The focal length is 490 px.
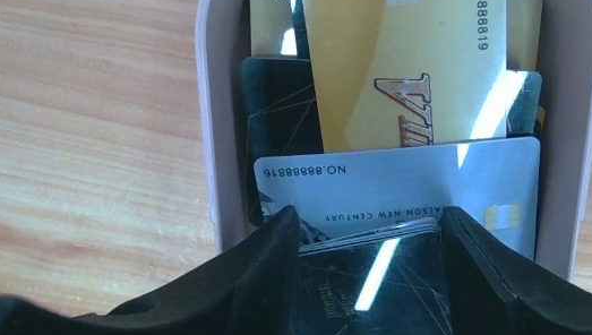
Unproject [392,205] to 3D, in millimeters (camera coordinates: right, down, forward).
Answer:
(29, 11, 143)

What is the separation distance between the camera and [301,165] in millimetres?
143

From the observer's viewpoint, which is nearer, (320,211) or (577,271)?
(320,211)

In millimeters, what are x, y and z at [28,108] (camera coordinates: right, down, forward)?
(-87, -20, 177)

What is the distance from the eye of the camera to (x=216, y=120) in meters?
0.132

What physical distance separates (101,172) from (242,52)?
0.072 m

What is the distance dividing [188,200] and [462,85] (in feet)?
0.336

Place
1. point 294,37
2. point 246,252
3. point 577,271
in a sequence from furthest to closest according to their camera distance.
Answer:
point 577,271, point 294,37, point 246,252

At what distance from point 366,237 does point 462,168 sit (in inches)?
1.40

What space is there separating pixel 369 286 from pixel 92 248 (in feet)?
0.333

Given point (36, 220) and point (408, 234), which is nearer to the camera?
point (408, 234)

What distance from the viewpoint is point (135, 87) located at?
171 mm

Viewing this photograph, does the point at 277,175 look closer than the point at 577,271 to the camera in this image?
Yes

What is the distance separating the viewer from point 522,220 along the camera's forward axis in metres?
0.141

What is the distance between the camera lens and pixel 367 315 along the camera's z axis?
15.7 cm

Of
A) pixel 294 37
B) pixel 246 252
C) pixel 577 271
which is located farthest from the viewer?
pixel 577 271

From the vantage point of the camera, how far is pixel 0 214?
189 millimetres

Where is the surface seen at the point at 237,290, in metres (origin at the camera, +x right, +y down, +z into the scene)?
(-0.010, 0.021, 0.087)

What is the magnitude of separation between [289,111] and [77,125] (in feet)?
0.260

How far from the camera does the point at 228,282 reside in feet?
0.296

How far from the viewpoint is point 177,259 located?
187 mm

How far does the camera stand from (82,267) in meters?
0.191
